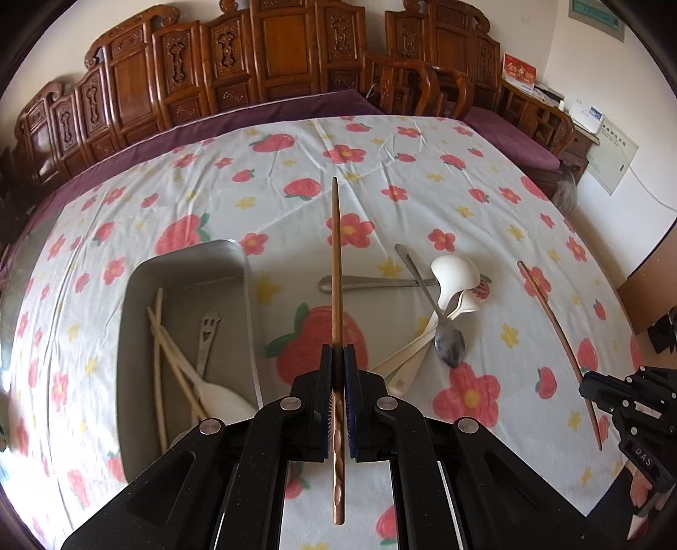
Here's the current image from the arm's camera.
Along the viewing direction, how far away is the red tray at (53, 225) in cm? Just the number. Not in frame.
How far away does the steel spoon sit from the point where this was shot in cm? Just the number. 20.7
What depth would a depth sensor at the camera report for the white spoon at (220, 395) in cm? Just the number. 17.0
